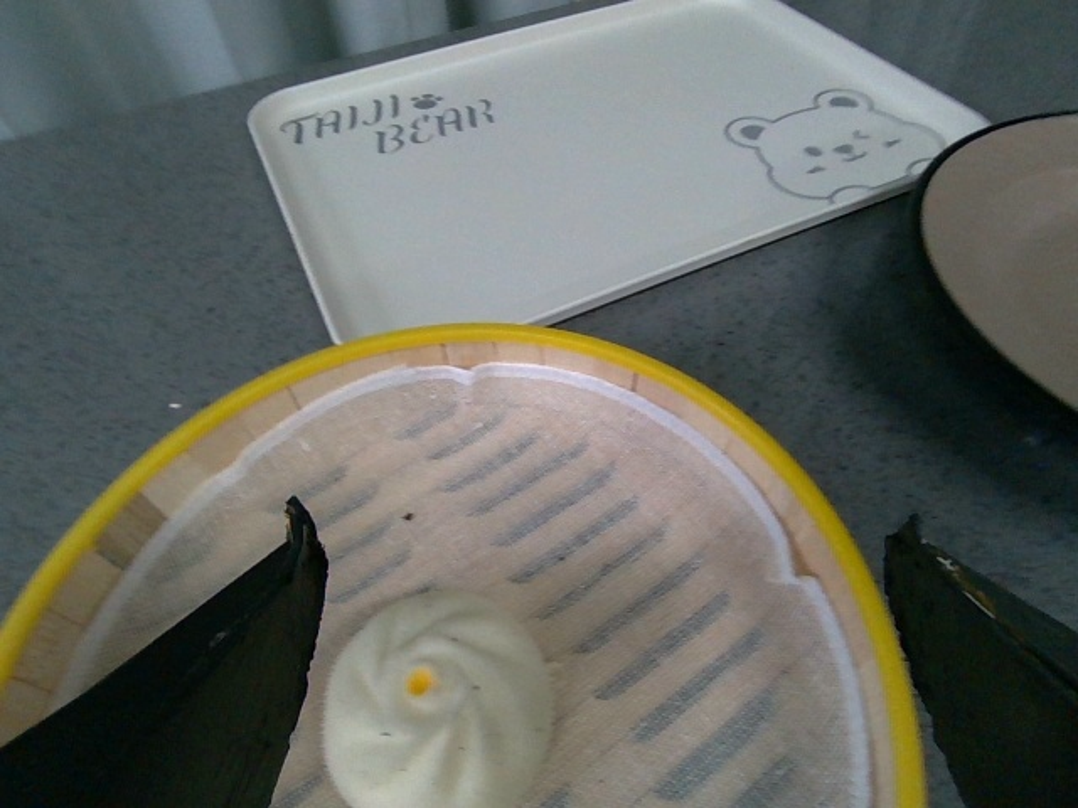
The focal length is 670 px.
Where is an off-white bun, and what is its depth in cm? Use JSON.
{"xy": [440, 702], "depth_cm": 15.2}
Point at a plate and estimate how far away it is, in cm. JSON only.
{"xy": [997, 217], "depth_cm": 30.2}
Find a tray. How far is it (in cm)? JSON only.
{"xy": [536, 172], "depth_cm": 38.8}
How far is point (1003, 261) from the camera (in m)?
0.292
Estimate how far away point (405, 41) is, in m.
0.503
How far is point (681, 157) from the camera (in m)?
0.391
